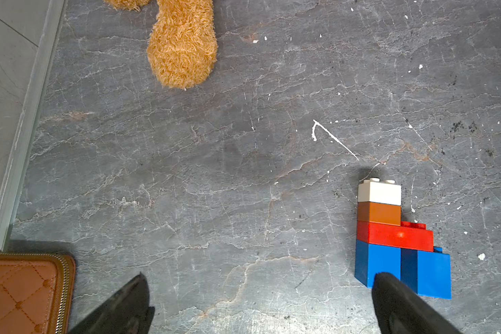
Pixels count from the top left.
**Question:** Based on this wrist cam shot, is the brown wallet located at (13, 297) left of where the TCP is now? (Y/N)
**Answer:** Y

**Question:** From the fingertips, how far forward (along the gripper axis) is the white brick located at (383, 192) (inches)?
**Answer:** 5.2

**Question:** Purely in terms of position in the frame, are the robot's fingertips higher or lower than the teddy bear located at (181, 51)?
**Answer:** lower

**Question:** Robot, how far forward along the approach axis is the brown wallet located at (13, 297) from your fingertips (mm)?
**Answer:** 80

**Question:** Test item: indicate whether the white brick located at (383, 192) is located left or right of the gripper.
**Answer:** right

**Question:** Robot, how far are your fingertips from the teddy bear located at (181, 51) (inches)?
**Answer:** 9.0

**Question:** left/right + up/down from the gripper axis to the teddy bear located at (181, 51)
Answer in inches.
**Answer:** left 3.4, up 3.1

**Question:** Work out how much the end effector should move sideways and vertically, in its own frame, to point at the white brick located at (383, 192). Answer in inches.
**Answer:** right 4.8, down 1.7

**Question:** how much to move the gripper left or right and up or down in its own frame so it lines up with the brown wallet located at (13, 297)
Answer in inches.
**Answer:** left 9.6, down 4.8

